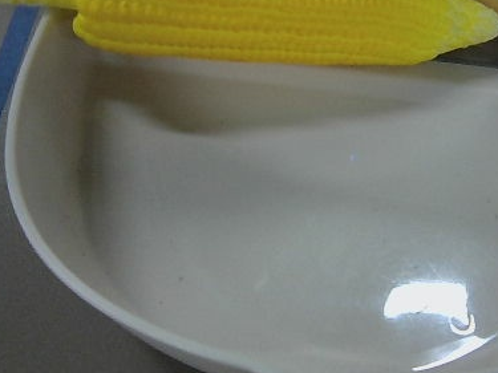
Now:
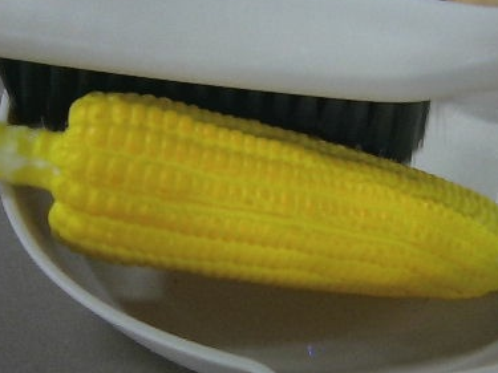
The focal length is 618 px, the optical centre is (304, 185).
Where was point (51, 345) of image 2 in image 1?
[95, 314]
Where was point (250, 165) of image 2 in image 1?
moved
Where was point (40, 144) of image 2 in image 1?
moved
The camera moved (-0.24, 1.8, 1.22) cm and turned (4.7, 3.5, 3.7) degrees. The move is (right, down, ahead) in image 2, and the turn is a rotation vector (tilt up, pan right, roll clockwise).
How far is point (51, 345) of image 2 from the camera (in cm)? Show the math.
In image 1: (95, 314)
Lens distortion: small
Without the rotation = (95, 314) rotated by (-4.7, -3.5, -3.7) degrees = (58, 387)
Parallax in y = 387 - 345 = 42 px
Pixels from centre = 387 - 185 = 202 px
Depth = (focal length * move down - pixels from centre * move ahead) / parallax = (618 * 1.8 - 202 * 1.22) / 42 = (1112.4 - 246.44) / 42 = 865.96 / 42 = 20.6 cm
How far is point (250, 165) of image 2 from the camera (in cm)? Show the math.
In image 1: it moved, so can't triangulate
Depth ≈ 16.8 cm
